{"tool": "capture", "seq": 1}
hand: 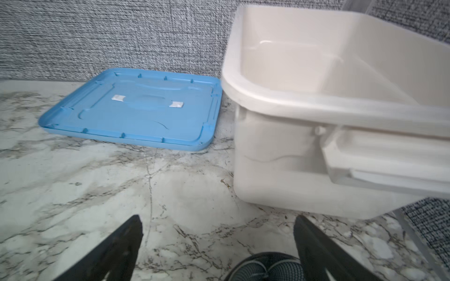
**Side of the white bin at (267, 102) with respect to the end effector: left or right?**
right

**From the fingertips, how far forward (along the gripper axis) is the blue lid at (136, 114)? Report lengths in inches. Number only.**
10.0

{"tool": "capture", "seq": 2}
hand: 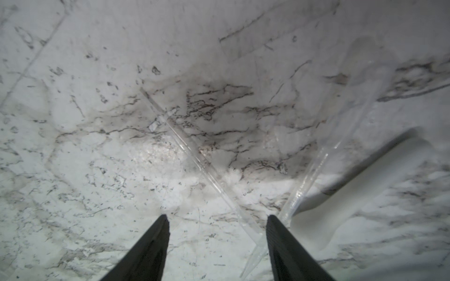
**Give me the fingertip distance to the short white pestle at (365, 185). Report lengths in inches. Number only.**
3.9

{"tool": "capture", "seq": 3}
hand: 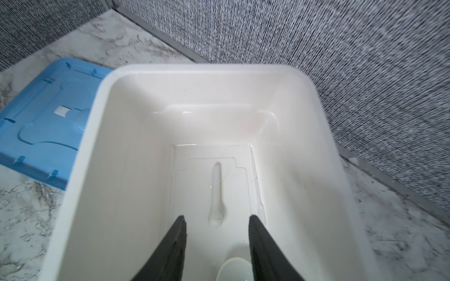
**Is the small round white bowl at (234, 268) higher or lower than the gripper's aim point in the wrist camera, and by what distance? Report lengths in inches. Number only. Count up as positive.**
-8.0

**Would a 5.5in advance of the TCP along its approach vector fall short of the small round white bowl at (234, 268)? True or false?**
False

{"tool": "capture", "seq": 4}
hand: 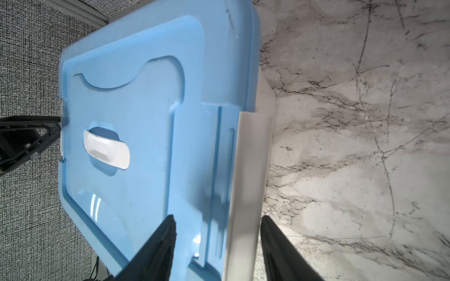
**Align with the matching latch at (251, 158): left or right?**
right

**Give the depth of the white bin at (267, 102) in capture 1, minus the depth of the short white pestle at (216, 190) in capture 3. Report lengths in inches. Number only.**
-8.3

